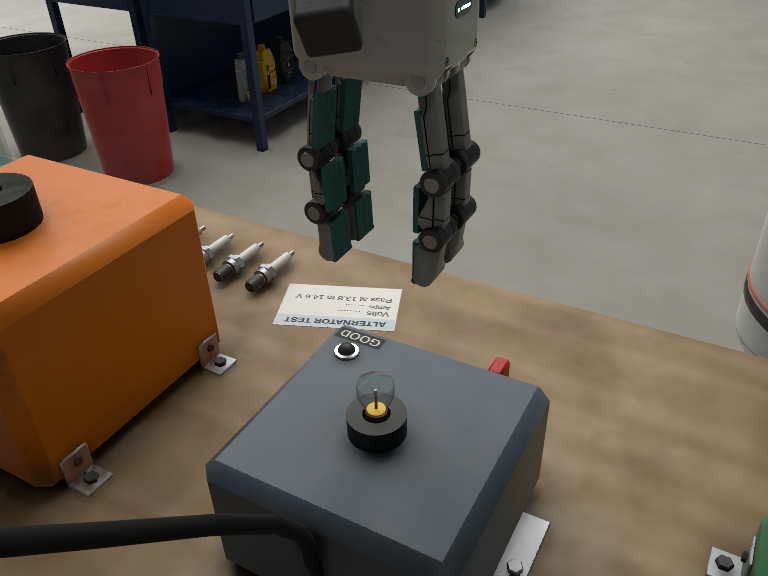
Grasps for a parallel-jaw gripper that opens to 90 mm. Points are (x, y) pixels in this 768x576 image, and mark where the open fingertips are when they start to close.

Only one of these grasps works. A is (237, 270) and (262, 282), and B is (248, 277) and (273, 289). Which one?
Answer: B

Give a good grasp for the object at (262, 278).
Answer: [[249, 271], [283, 289]]

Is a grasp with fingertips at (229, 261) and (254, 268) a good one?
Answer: Yes

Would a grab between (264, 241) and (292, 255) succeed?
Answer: No

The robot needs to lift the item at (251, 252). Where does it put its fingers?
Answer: [[238, 250], [268, 263]]

